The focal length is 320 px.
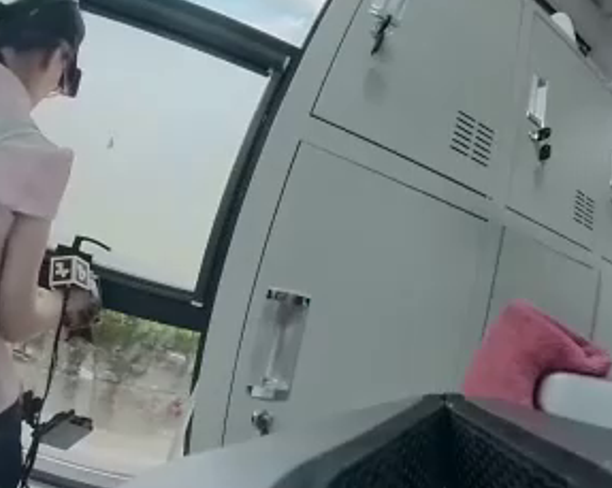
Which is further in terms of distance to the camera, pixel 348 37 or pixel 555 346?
pixel 348 37

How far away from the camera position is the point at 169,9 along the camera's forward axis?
829 mm

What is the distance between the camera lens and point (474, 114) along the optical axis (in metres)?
0.375

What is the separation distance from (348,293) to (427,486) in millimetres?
247

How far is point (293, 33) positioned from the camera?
96.9 cm

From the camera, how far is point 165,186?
35.84 inches

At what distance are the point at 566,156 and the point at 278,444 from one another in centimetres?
60.1

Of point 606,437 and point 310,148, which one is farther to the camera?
point 310,148

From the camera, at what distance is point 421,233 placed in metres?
0.352

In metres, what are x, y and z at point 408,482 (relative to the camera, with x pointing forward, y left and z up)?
(0.079, -0.025, -0.071)

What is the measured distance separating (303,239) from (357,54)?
0.219 meters

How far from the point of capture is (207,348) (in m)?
0.300

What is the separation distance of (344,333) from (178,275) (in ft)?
2.364

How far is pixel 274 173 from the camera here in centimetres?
31.8

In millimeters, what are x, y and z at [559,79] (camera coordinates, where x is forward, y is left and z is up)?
(423, -437, 317)

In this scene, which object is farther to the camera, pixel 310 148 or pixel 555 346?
pixel 310 148

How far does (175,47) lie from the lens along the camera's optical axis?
2.896 ft

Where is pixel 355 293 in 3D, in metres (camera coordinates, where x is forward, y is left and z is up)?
(0.331, -0.049, -0.051)

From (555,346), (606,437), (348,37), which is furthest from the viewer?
(348,37)

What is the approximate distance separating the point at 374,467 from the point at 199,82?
3.377ft

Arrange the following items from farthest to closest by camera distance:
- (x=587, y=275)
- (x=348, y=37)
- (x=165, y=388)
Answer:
(x=165, y=388)
(x=587, y=275)
(x=348, y=37)

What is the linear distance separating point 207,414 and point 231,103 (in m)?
0.847

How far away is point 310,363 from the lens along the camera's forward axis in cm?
31.8
